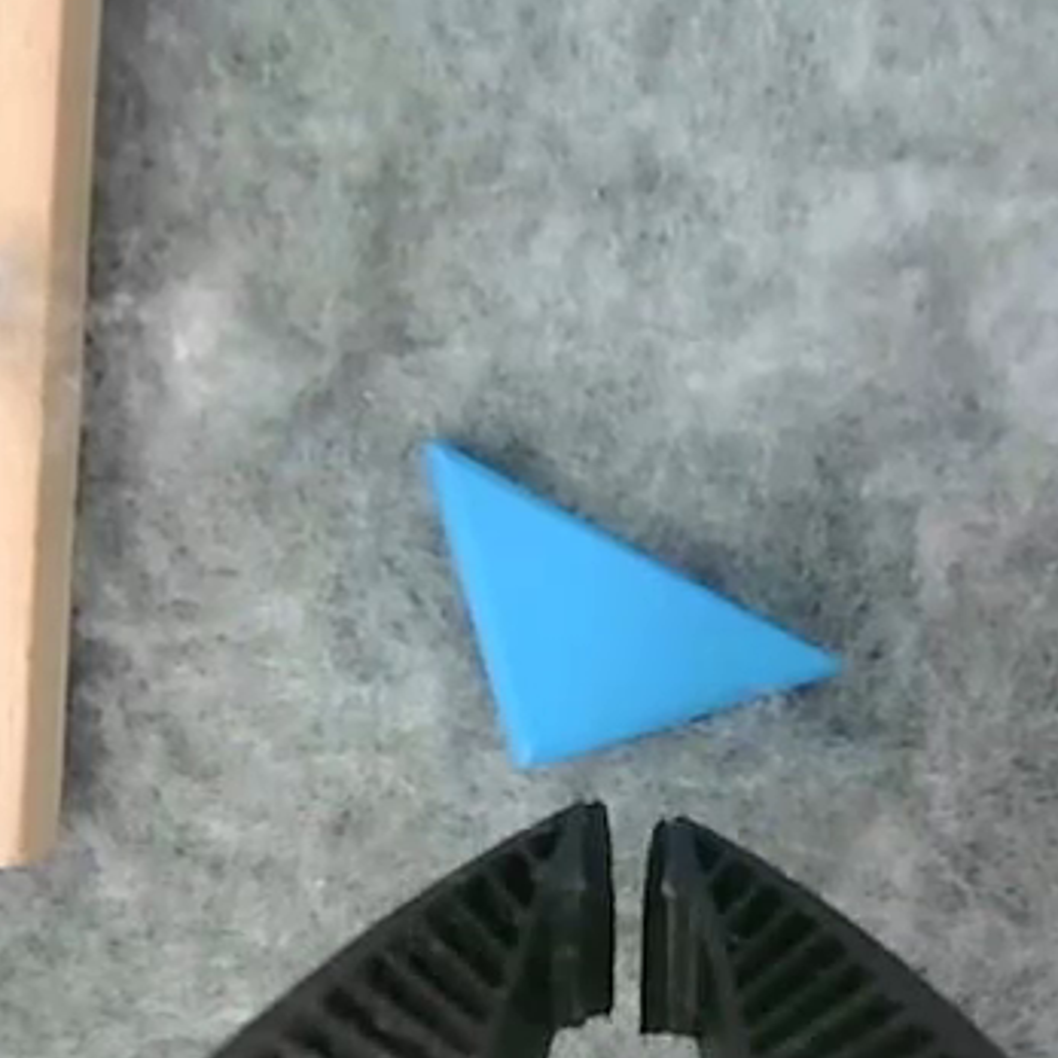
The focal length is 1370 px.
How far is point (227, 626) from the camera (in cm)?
14.4
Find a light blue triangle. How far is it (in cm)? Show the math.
Position in the image: (596, 644)
Edge pixels: (517, 764), (635, 550)
Apparent size = sqrt((635 - 517)^2 + (764 - 550)^2) = 244 px
Physical size: about 2.4 cm
Depth = focal length * physical size / apparent size = 1370 * 2.4 / 244 = 13.5 cm
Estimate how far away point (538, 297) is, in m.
0.141
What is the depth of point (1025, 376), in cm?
14.2
